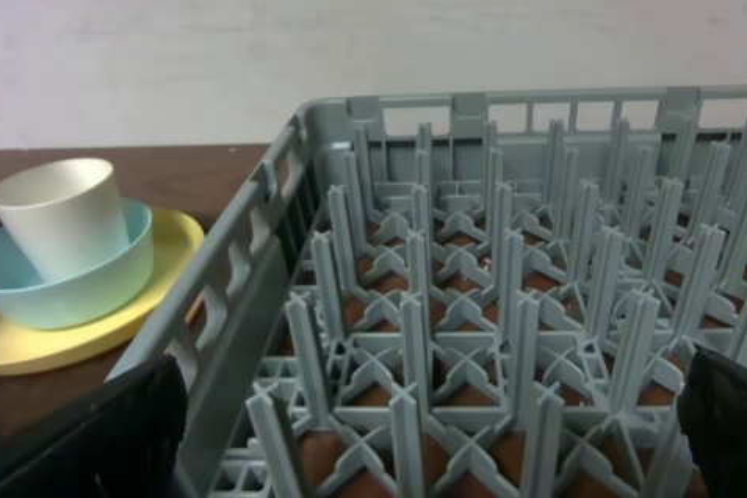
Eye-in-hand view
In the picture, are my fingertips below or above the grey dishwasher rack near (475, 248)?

below

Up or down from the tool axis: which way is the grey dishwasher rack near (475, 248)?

down

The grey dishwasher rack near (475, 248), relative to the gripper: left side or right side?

right

